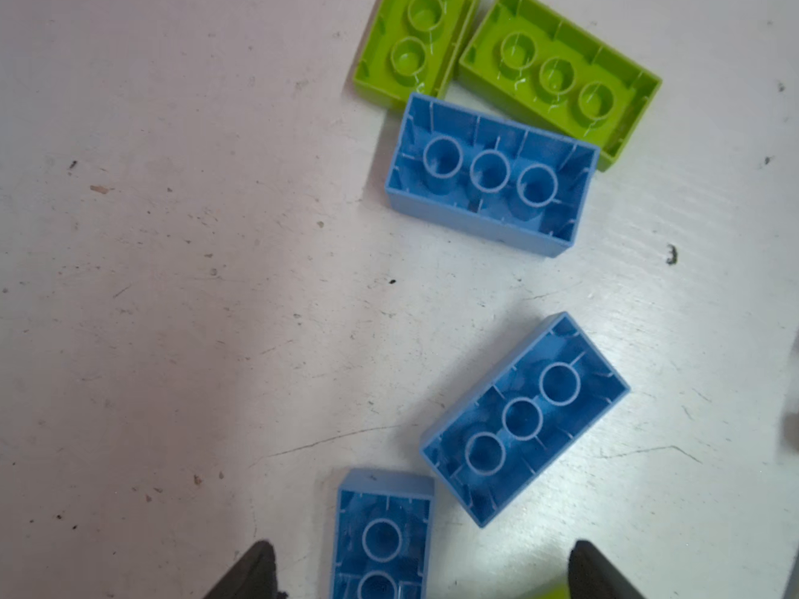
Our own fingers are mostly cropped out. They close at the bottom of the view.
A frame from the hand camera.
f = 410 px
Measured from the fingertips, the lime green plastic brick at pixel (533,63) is 6.1 inches away.
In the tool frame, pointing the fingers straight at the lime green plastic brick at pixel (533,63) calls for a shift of 1.6 inches right and 4.1 inches up.
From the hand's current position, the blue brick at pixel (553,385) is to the right.
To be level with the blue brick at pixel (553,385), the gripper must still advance 2.2 inches.
